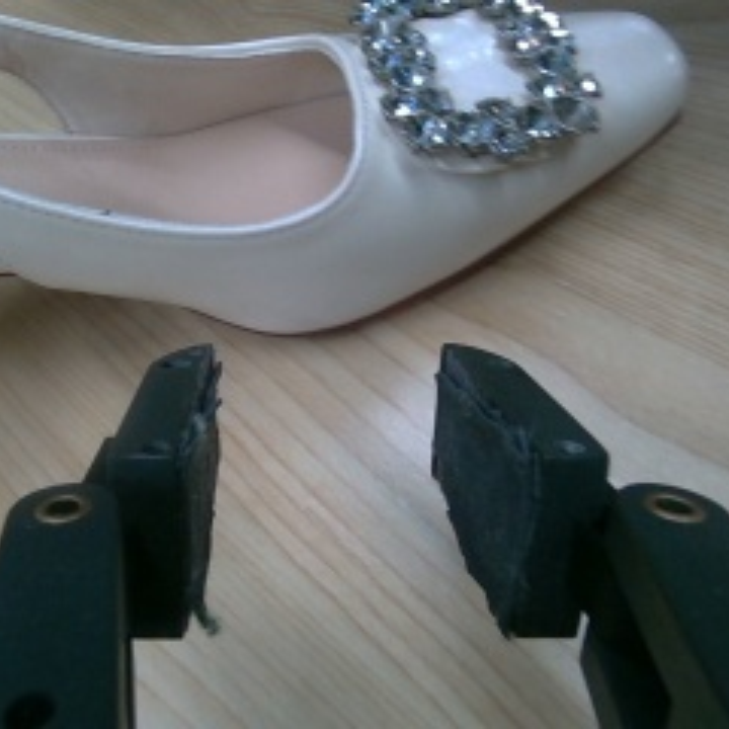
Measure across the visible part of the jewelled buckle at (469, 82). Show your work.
Physical size ≈ 4.3 cm
Endpoints: (381, 82), (596, 82)
Apparent size = 596 - 381 = 215 px
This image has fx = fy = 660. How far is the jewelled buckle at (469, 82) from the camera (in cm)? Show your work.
Distance from the camera = focal length · physical size / apparent size = 660 · 4.3 / 215 = 13.2 cm
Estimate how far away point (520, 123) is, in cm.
12.9
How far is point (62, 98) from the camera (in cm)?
17.7
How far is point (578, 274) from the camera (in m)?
0.15
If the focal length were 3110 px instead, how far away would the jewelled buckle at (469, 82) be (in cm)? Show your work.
Distance from the camera = focal length · physical size / apparent size = 3110 · 4.3 / 215 = 62.2 cm
